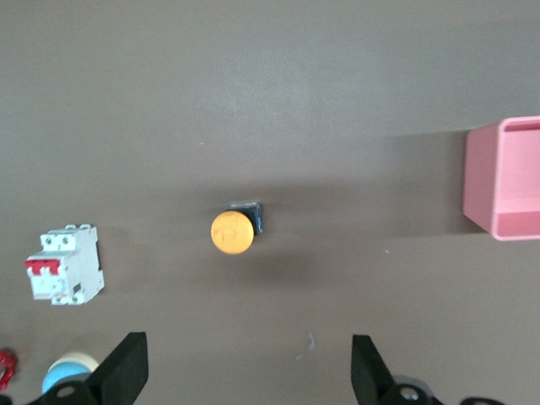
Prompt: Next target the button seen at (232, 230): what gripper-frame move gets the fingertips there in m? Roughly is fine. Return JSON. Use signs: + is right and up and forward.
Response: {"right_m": -0.03, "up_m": 0.03, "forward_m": 0.15}

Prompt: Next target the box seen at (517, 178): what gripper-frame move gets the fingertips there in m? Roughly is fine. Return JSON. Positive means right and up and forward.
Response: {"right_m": 0.27, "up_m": 0.08, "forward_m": 0.22}

